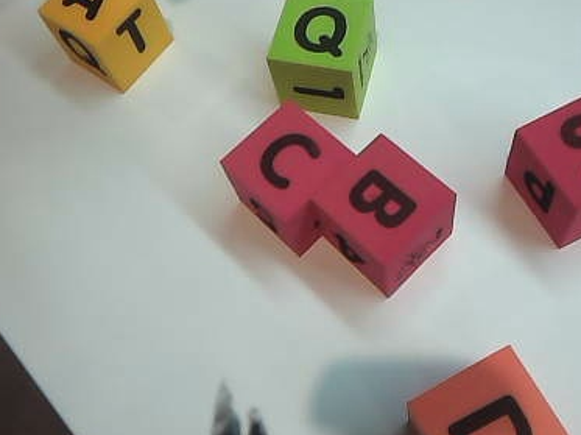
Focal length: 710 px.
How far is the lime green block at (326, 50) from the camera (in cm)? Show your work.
Actual size ≈ 6.0 cm
Edge pixels: (273, 41), (373, 59)
Apparent size = sqrt((373 - 273)^2 + (59 - 41)^2) = 102 px
Distance from the camera = focal length * actual size / apparent size = 710 * 6.0 / 102 = 41.8 cm
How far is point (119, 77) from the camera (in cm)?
44.4
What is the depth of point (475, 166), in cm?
39.9
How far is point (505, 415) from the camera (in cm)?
29.2
